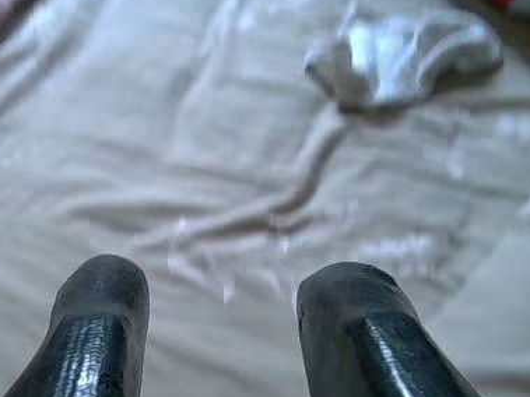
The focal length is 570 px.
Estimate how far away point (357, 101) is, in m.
0.60
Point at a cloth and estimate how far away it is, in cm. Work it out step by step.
Pixel: (402, 55)
Edges: (305, 58), (501, 58)
Apparent size = 501 - 305 = 196 px
Physical size ≈ 22.0 cm
Depth = focal length × physical size / apparent size = 570 × 22.0 / 196 = 64.0 cm
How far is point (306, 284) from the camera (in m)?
0.10
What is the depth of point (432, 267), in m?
0.47
